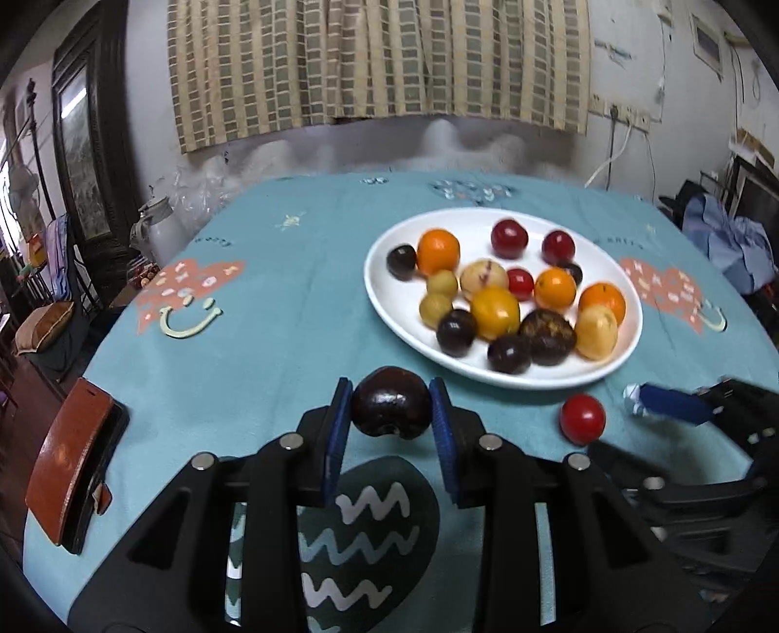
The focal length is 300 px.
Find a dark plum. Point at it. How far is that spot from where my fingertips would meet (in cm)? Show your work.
Where the fingertips would meet: at (388, 386), depth ≈ 13.1 cm
Dark plum: at (391, 409), depth ≈ 10.7 cm
Ahead = object depth − fingertip depth = 10.7 − 13.1 = -2.4 cm
Right of the fingertips ≈ 0.1 cm
Down from the fingertips ≈ 0.3 cm
Distance = √(ahead² + right² + down²) = √((-2.4)² + 0.1² + 0.3²) = 2.4 cm
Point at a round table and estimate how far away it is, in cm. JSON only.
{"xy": [273, 312], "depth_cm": 25.5}
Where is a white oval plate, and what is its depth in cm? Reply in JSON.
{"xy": [628, 351], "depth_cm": 15.8}
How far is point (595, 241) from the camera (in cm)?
33.4
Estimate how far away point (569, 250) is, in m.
0.272
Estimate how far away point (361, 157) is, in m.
0.958
